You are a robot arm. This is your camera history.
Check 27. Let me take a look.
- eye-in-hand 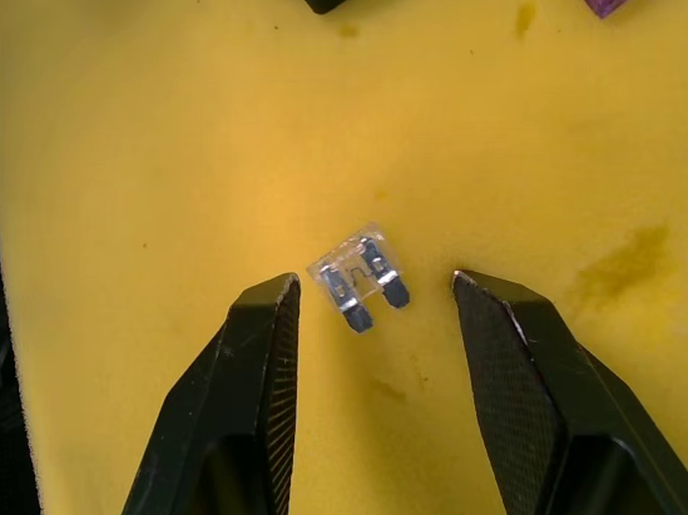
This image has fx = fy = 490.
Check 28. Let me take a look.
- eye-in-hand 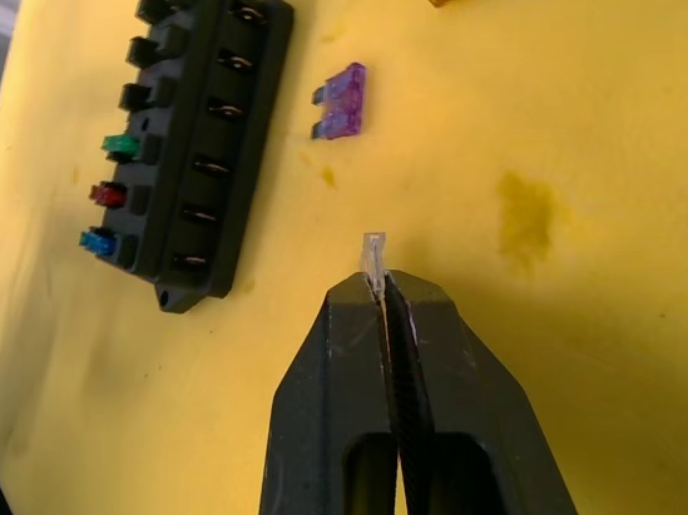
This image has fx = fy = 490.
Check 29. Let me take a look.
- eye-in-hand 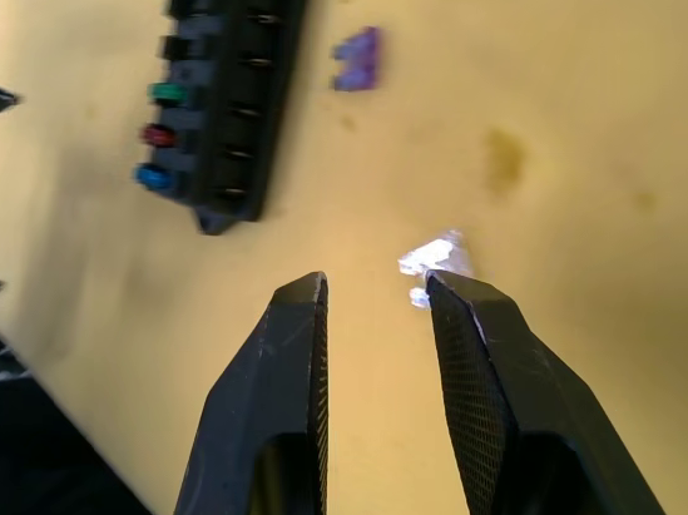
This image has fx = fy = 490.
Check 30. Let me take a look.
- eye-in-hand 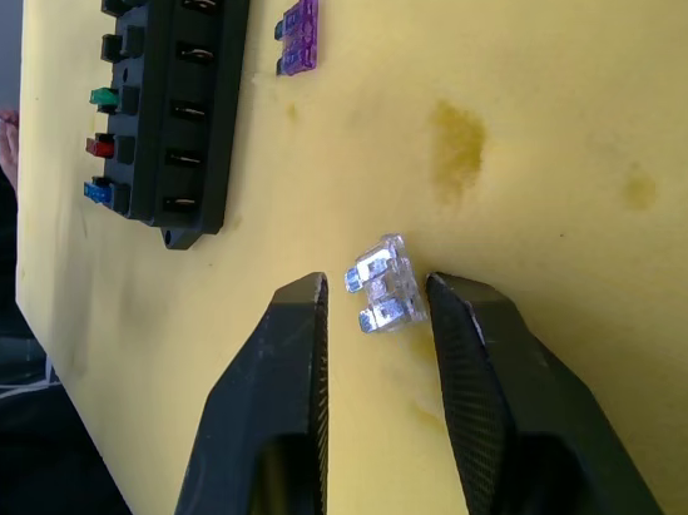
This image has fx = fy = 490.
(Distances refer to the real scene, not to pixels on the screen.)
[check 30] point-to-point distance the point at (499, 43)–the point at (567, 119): 0.8 inches.
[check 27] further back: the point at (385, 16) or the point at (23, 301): The point at (23, 301).
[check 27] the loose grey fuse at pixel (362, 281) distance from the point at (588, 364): 2.0 inches.
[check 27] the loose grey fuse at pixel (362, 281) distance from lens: 4.2 inches.
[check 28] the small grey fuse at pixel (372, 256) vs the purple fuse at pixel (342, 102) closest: The small grey fuse.
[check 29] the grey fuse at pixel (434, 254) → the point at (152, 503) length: 7.1 inches.
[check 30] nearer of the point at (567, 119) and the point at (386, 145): The point at (567, 119).
